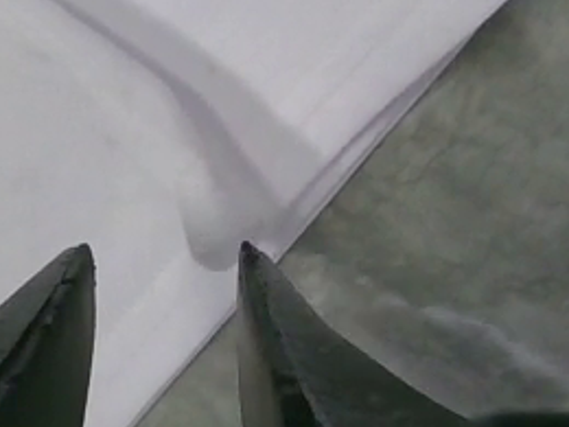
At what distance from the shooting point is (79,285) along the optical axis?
0.440ft

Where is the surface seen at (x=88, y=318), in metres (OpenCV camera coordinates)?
(-0.034, 0.018, 0.149)

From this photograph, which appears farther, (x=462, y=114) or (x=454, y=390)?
(x=454, y=390)

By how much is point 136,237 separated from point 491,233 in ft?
0.269

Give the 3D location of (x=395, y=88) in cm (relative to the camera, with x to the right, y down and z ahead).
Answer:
(2.3, -2.7, 18.7)

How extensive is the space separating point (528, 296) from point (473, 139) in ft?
0.131

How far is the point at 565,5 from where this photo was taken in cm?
18.0

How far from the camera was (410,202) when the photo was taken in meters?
0.198

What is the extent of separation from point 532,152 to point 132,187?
0.090 m

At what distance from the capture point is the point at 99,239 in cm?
20.7

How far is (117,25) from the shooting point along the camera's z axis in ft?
0.614

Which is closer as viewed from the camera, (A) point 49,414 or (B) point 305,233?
(A) point 49,414

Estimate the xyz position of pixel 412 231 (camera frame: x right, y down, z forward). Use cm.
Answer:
(2.9, 0.4, 20.1)

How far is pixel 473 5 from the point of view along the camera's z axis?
0.178 metres

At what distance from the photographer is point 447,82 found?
0.188 m

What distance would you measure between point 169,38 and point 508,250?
0.295 feet

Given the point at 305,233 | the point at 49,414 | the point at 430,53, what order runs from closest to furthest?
the point at 49,414
the point at 430,53
the point at 305,233

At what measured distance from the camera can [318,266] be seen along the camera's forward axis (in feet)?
0.675

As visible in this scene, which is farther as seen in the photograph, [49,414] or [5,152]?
[5,152]

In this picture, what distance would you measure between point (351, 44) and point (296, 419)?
120 mm

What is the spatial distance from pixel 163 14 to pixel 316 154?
0.152 ft

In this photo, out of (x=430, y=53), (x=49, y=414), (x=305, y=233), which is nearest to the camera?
(x=49, y=414)

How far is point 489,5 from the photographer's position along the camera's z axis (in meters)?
0.177
